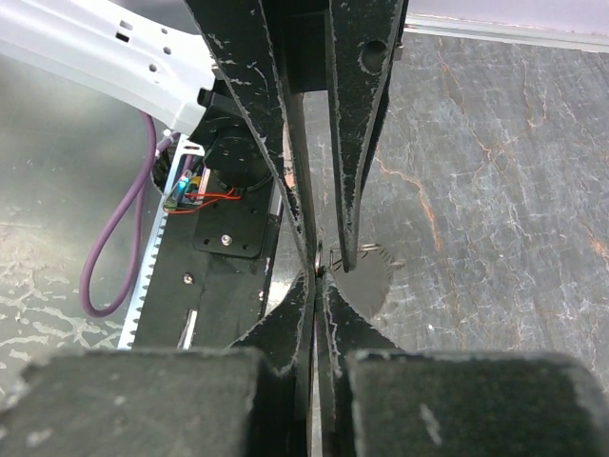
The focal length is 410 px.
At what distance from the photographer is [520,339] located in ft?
1.252

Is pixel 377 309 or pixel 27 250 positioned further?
pixel 27 250

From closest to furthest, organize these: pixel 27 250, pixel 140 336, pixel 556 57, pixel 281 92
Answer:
pixel 281 92
pixel 140 336
pixel 27 250
pixel 556 57

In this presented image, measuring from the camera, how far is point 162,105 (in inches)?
12.09

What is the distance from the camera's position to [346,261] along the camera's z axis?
0.156m

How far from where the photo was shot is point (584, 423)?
0.029 m

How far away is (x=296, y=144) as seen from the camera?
0.134 meters

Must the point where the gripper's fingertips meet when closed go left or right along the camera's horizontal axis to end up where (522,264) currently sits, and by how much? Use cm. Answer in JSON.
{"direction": "right", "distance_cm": 21.8}

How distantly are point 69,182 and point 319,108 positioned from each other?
28.7cm

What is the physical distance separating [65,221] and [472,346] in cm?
42.9

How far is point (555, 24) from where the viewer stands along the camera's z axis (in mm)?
550

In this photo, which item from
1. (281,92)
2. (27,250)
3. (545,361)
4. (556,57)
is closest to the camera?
(545,361)

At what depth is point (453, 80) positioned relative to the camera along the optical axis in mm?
490

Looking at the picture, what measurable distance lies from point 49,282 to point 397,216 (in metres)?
0.356

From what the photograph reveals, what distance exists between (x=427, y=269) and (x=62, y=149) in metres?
0.420

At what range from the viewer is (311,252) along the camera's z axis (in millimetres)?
150

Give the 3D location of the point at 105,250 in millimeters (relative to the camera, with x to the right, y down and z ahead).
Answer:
(-201, 23, 424)

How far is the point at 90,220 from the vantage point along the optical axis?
0.436 metres

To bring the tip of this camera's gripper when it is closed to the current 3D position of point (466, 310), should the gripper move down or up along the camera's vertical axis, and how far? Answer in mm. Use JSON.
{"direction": "down", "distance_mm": 63}

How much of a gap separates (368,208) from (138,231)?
0.787ft

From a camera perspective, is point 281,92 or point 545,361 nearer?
point 545,361

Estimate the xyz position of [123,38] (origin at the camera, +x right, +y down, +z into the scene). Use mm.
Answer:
(-124, -130, 286)

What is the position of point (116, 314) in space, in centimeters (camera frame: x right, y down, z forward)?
(-18.0, 8.3, 40.1)

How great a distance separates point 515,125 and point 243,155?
0.324 m

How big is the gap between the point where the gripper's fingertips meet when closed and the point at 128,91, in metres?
0.231

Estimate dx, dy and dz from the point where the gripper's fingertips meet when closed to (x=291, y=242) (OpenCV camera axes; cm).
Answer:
(-1.7, -0.3, 27.4)

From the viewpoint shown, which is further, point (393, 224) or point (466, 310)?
point (393, 224)
